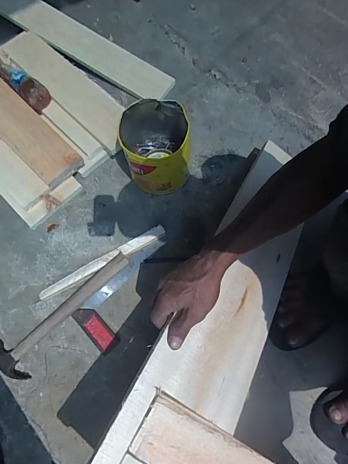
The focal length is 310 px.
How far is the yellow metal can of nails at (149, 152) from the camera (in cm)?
67.7
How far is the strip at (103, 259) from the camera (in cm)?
66.9
